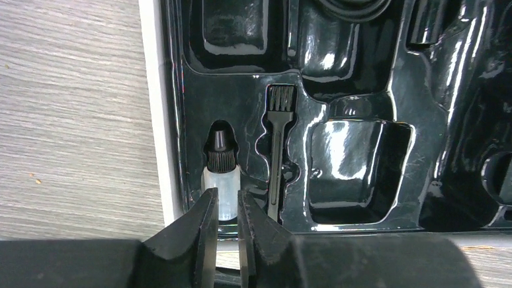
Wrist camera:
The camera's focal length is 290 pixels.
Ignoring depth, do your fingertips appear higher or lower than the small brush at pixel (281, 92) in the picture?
lower
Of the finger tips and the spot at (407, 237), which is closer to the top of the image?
the finger tips
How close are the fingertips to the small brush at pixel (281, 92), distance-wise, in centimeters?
5.9
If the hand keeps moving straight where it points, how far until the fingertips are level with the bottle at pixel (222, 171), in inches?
0.5
